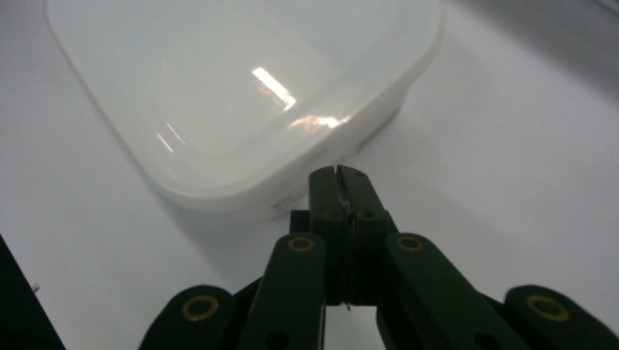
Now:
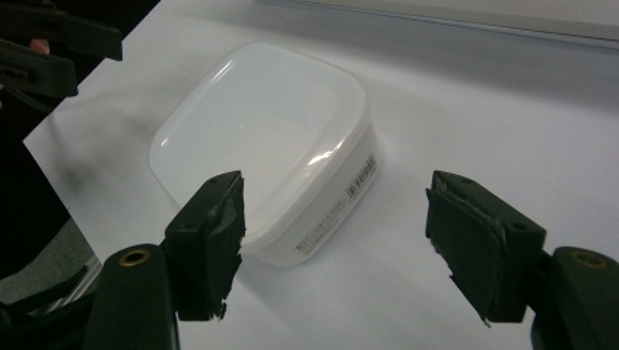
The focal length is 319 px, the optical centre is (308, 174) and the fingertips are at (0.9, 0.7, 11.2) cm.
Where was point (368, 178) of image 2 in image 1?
[382, 131]
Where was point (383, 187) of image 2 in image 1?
[389, 142]
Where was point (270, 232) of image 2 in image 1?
[252, 192]
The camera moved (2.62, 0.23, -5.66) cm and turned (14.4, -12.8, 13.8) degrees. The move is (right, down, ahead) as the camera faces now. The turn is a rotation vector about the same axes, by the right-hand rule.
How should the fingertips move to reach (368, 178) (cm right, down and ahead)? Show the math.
Same point in image 1: (382, 131)
Lens distortion: small
With the camera's turn undone = (382, 131) rotated by (-14.4, 12.8, -13.8) degrees = (457, 184)
Parallax in x = 457 - 368 = 89 px
Pixels from centre = 457 - 308 = 149 px
Depth = (focal length · move right - pixels from centre · move ahead) / parallax = (319 · 2.62 - 149 · (-5.66)) / 89 = (835.78 - (-843.34)) / 89 = 1679.12 / 89 = 18.9 cm
Right of the camera = (x - centre x) · depth / focal length = (368 - 308) · 18.9 / 319 = 3.6 cm
Down from the camera = (y - centre y) · depth / focal length = (178 - 174) · 18.9 / 319 = 0.2 cm
Offset = (right, down, depth) - fingertips = (3.6, 0.2, 18.9) - (0.9, 0.7, 11.2) = (2.7, -0.5, 7.7) cm
Is that point where the fingertips would close? no
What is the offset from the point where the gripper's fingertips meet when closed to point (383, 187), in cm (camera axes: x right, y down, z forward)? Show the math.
Same point in image 1: (389, 142)
Lens distortion: small
With the camera's turn undone = (389, 142) rotated by (-14.4, 12.8, -13.8) degrees = (469, 194)
Parallax in x = 469 - 383 = 86 px
Pixels from centre = 469 - 308 = 161 px
Depth = (focal length · move right - pixels from centre · move ahead) / parallax = (319 · 2.62 - 161 · (-5.66)) / 86 = (835.78 - (-911.26)) / 86 = 1747.04 / 86 = 20.3 cm
Right of the camera = (x - centre x) · depth / focal length = (383 - 308) · 20.3 / 319 = 4.8 cm
Down from the camera = (y - centre y) · depth / focal length = (187 - 174) · 20.3 / 319 = 0.8 cm
Offset = (right, down, depth) - fingertips = (4.8, 0.8, 20.3) - (0.9, 0.7, 11.2) = (3.9, 0.1, 9.1) cm
Is that point where the fingertips would close? no
